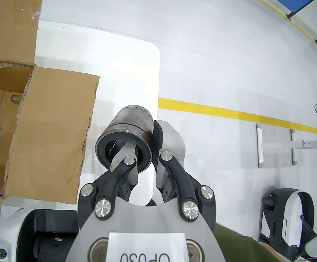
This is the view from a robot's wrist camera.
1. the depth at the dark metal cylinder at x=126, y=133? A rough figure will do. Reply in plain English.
I'd estimate 100 mm.
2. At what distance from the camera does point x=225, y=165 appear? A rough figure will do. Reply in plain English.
Approximately 1142 mm.
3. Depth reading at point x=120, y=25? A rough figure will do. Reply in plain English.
Estimated at 1112 mm.
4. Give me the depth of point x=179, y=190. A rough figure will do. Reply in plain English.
Its depth is about 68 mm.
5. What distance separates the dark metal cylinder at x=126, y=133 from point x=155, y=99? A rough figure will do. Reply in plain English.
Approximately 350 mm.
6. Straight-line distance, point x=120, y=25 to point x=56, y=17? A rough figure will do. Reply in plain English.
Close to 569 mm.
